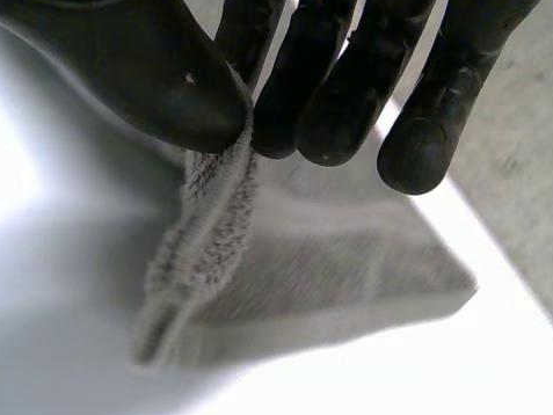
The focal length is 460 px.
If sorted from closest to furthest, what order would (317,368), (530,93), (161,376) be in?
(161,376)
(317,368)
(530,93)

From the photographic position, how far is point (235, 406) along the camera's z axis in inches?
7.43

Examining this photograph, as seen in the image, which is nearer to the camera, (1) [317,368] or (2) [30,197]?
(2) [30,197]

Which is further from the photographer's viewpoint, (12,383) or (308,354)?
(308,354)

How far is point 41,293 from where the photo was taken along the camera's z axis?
160 mm

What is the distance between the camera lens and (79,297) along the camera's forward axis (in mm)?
168

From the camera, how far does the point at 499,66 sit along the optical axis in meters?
0.609

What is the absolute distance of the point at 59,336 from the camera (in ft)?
0.510

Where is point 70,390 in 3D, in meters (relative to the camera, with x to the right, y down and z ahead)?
(-0.067, 0.059, 0.149)

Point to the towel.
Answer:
(285, 268)

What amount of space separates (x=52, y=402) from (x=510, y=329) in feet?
1.447

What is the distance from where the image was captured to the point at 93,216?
0.629ft

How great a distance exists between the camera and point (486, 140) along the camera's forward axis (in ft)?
2.051

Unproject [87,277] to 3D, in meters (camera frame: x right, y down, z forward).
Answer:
(-0.072, 0.027, 0.174)

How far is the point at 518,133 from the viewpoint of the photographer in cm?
60.2

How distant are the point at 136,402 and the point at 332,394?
0.105m

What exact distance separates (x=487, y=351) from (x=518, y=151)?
0.322 m

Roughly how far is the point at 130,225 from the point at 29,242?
0.045m
